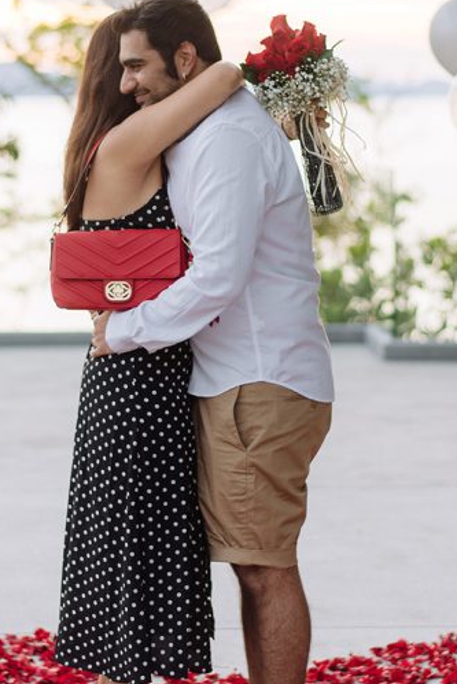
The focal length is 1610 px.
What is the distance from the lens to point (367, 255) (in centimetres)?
911

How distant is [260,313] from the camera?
116 inches

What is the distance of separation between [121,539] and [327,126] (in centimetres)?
87

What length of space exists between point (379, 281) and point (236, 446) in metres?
6.22

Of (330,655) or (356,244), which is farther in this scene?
(356,244)

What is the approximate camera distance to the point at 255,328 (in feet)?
9.69

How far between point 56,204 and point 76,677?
617cm

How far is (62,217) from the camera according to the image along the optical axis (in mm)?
3160

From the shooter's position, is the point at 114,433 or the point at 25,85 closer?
the point at 114,433

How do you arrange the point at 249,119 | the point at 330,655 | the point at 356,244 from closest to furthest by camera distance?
1. the point at 249,119
2. the point at 330,655
3. the point at 356,244

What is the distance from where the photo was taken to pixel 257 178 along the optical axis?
2.86 metres

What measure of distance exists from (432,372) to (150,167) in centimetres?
535

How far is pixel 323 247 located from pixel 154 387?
6495 mm

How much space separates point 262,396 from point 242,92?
22.0 inches

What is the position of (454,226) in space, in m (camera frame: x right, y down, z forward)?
(1.29, -0.66, 9.22)

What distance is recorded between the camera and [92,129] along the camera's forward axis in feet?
9.94

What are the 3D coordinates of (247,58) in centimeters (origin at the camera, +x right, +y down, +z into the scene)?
(4, -54, 306)

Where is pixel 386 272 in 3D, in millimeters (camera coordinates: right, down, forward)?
(891, -396, 9128)

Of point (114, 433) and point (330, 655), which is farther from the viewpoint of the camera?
point (330, 655)

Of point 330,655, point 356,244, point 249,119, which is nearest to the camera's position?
point 249,119

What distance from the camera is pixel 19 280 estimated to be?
980cm

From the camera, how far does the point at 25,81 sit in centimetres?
969

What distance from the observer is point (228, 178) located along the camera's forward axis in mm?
2833
